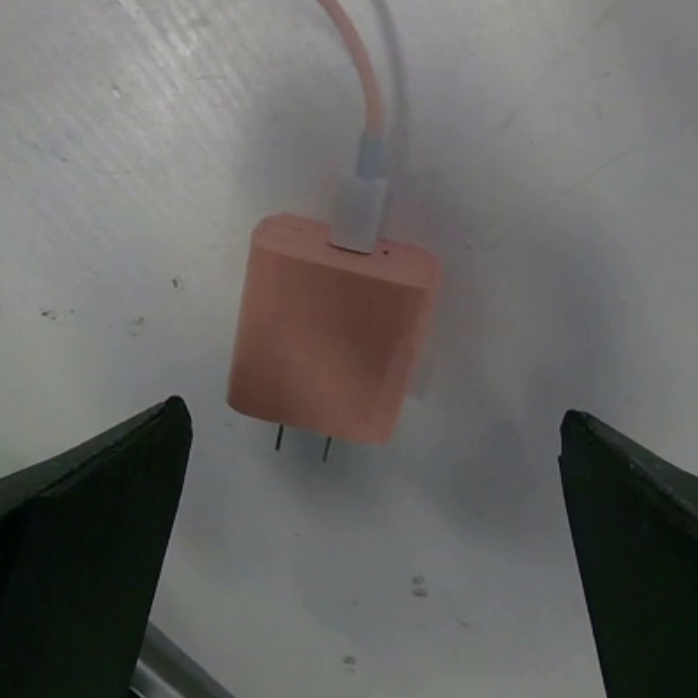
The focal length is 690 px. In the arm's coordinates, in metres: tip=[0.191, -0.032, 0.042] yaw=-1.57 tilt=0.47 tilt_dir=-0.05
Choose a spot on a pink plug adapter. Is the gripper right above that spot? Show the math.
Pink plug adapter: at (335, 320)
Going straight down, the gripper lands at: (374, 397)
Error right in the image: about -0.008 m
Error up in the image: about 0.019 m
Image right, in the arm's axes = (cos(yaw), sin(yaw)) = (cos(-1.57), sin(-1.57)) = (0.001, -1.000)
Image up, in the arm's axes = (-sin(yaw), cos(yaw)) = (1.000, 0.001)
Move = error right * image right + error up * image up = -0.008 * (0.001, -1.000) + 0.019 * (1.000, 0.001) = (0.019, 0.008) m
Goal = tip + move = (0.191, -0.032) + (0.019, 0.008) = (0.210, -0.024) m
Length of the move = sqrt(0.019^2 + 0.008^2) = 0.021 m
Lined up (within 0.02 m)? 0.021 >= 0.02, so no
